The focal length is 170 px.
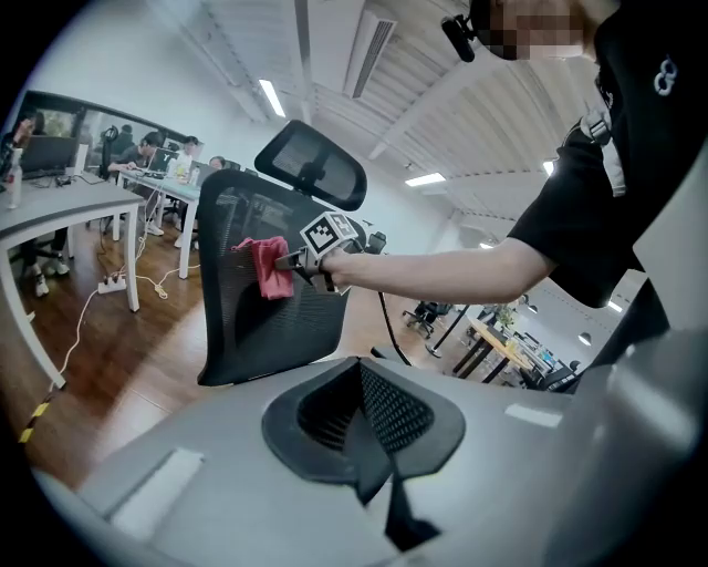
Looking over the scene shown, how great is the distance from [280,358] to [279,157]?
52.3cm

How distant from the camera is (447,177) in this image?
9.932 ft

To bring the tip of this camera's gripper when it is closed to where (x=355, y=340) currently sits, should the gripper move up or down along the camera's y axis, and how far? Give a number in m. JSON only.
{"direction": "down", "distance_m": 0.568}

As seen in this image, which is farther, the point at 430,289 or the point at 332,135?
the point at 332,135

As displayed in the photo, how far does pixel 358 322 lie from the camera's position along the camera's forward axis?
78.62 inches

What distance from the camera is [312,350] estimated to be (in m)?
0.519

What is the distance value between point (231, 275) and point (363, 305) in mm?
2262

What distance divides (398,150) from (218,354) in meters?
4.078

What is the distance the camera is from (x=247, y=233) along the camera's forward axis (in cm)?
31.9

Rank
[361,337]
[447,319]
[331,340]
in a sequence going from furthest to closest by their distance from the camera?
[447,319], [361,337], [331,340]

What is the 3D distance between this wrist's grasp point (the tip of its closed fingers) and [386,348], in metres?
0.472

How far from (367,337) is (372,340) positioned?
0.061m

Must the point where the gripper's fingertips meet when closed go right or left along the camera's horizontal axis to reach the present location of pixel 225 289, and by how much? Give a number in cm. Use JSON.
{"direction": "left", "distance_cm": 28.8}

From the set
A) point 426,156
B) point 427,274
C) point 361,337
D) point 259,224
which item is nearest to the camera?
point 427,274

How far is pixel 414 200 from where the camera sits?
12.892 feet

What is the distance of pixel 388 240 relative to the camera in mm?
4193

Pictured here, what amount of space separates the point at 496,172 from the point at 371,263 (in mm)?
3209

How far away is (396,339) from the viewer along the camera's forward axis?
79.32 inches

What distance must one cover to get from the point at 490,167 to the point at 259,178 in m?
3.231

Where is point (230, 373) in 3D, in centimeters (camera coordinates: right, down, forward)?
(-32.2, 24.2, 33.6)

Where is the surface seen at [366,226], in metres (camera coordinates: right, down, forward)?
(0.246, -1.280, 3.933)

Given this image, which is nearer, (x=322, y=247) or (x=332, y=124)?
(x=322, y=247)

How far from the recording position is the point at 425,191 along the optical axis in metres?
3.764

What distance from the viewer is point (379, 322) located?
222.5 centimetres

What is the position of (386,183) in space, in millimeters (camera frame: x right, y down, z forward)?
(722, -2312, 3675)

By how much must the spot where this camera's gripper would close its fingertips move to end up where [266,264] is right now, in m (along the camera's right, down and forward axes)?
(-0.211, -0.088, 0.239)

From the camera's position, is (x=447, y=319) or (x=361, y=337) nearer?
(x=361, y=337)
